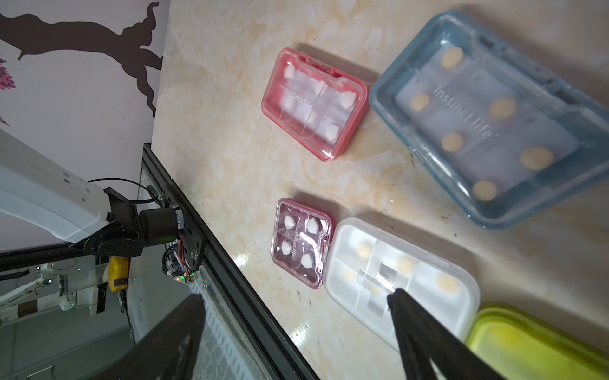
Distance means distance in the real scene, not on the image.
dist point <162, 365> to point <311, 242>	6 inches.
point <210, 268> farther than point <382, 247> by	8 inches.
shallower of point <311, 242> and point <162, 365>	Point <162, 365>.
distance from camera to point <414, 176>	6 inches.
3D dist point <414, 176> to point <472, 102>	2 inches.
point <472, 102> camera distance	5 inches.
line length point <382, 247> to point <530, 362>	3 inches.
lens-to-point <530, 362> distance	4 inches.
